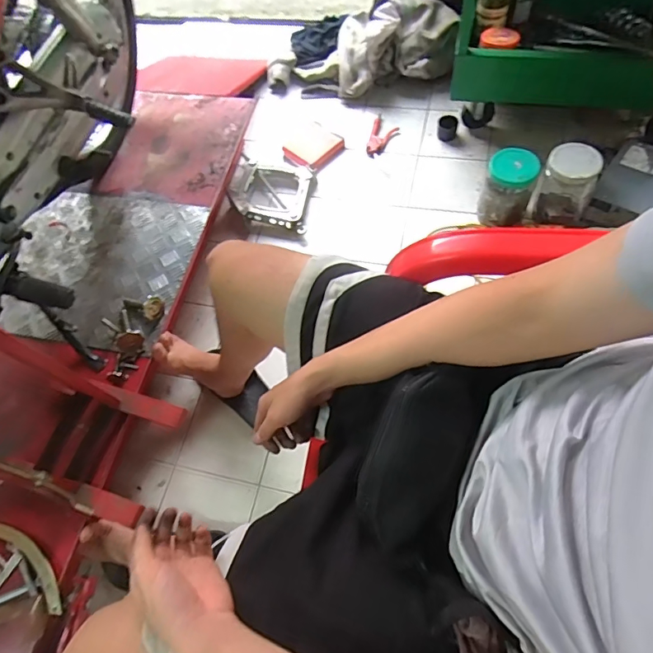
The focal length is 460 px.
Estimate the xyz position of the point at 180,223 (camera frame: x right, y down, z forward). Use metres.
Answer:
(-0.341, -0.241, 1.077)

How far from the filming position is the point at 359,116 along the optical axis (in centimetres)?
135.8

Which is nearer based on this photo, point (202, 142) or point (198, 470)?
point (198, 470)

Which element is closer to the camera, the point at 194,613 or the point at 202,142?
the point at 194,613

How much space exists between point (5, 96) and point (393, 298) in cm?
68.2

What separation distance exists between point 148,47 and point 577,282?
188.4cm

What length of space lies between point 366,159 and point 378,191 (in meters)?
0.125

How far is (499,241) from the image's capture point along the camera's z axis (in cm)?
50.7

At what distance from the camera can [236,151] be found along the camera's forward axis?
1.168 metres

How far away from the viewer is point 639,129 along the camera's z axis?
121.4 cm

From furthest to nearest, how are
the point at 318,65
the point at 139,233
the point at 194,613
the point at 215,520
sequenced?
the point at 318,65 → the point at 139,233 → the point at 215,520 → the point at 194,613

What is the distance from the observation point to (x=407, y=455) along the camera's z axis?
1.411ft

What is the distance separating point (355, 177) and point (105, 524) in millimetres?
1033

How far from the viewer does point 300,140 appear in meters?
1.363

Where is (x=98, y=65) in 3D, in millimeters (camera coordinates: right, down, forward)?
(-450, -515, 907)

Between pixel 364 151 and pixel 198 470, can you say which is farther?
pixel 364 151

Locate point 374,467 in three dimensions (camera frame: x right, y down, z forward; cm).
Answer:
(4.6, 13.4, 43.5)

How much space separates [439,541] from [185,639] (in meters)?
0.234

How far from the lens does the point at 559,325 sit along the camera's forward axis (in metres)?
0.363

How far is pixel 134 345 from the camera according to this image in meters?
0.921

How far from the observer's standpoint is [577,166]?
101.6 cm

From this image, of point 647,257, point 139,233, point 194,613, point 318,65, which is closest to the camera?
point 647,257

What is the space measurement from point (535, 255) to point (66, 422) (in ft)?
2.748
